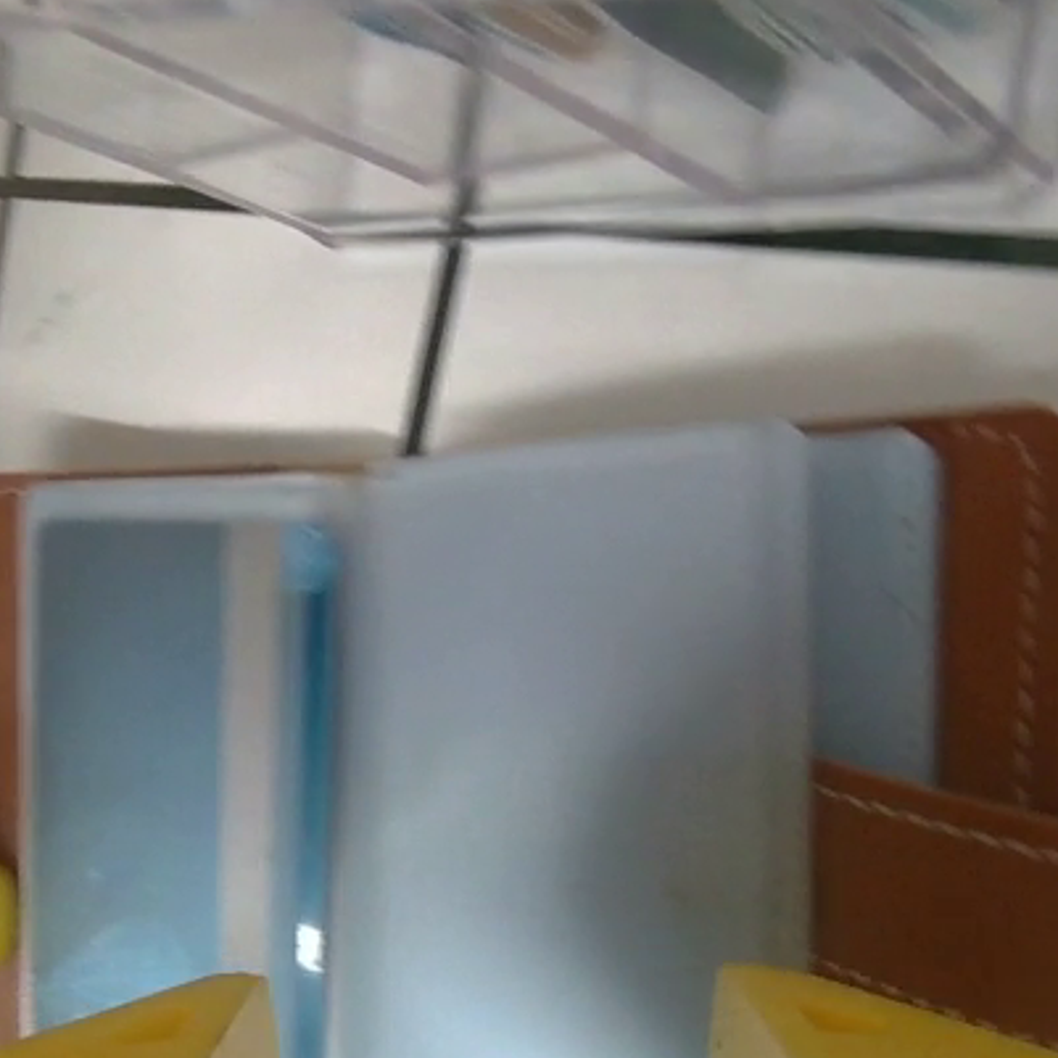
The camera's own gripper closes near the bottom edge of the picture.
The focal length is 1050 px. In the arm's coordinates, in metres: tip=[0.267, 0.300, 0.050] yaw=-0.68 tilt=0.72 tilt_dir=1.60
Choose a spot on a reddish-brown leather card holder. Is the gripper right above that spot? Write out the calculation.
Reddish-brown leather card holder: at (972, 895)
Spot straight below the gripper: (614, 955)
Error right in the picture ~ 0.036 m
Error up in the picture ~ 0.009 m
Picture right, in the arm's axes = (cos(yaw), sin(yaw)) = (cos(-0.68), sin(-0.68)) = (0.778, -0.629)
Picture up, in the arm's axes = (-sin(yaw), cos(yaw)) = (0.629, 0.778)
Move = error right * picture right + error up * picture up = 0.036 * (0.778, -0.629) + 0.009 * (0.629, 0.778) = (0.034, -0.016) m
Target = tip + move = (0.267, 0.300) + (0.034, -0.016) = (0.301, 0.284) m
Distance to move = sqrt(0.034**2 + (-0.016)**2) = 0.038 m
Lined up (within 0.02 m)? 0.038 >= 0.02, so no
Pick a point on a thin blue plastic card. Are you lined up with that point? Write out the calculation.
Thin blue plastic card: at (307, 761)
Spot straight below the gripper: (614, 955)
Error right in the picture ~ -0.043 m
Error up in the picture ~ 0.022 m
Picture right, in the arm's axes = (cos(yaw), sin(yaw)) = (cos(-0.68), sin(-0.68)) = (0.778, -0.629)
Picture up, in the arm's axes = (-sin(yaw), cos(yaw)) = (0.629, 0.778)
Move = error right * picture right + error up * picture up = -0.043 * (0.778, -0.629) + 0.022 * (0.629, 0.778) = (-0.020, 0.044) m
Target = tip + move = (0.267, 0.300) + (-0.020, 0.044) = (0.247, 0.344) m
Distance to move = sqrt((-0.020)**2 + 0.044**2) = 0.048 m
Lined up (within 0.02 m)? 0.048 >= 0.02, so no
